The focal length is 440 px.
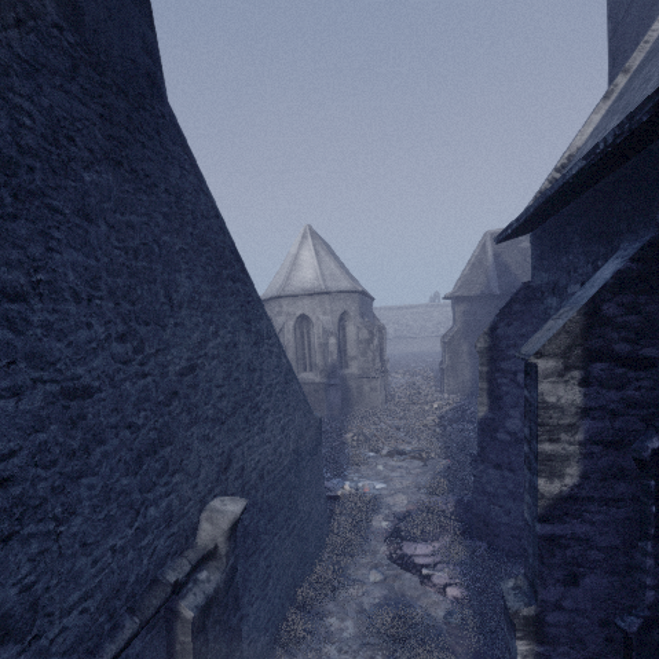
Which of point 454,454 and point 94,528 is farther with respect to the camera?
point 454,454

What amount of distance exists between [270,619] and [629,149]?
832 cm

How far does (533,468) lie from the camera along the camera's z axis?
4.95 m

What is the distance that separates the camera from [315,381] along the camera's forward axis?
85.6ft

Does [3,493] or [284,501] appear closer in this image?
[3,493]

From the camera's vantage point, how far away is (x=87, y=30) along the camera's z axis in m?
4.05

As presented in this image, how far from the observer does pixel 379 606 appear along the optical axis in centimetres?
838

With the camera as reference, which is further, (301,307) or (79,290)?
(301,307)

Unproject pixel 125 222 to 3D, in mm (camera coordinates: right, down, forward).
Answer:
(-2037, -1063, 4419)

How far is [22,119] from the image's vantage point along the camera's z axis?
3246 millimetres

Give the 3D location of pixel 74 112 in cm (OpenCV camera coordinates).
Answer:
(-219, -186, 382)

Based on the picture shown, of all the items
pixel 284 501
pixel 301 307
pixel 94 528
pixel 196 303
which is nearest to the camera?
pixel 94 528

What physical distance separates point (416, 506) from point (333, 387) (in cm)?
1237

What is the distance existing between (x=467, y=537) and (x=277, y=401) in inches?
232

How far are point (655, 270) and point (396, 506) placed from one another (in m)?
10.4

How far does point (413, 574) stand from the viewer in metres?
9.33

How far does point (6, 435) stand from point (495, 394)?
29.2 ft

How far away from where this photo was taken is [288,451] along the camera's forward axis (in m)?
8.60

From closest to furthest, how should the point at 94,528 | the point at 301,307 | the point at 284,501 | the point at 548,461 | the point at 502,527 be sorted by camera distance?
the point at 94,528
the point at 548,461
the point at 284,501
the point at 502,527
the point at 301,307

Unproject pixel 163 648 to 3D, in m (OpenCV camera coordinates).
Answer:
(-1.78, 3.42, 4.56)

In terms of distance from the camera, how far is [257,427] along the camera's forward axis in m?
7.26

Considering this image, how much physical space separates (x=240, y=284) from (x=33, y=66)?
12.7 feet

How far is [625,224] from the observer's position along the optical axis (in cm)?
521
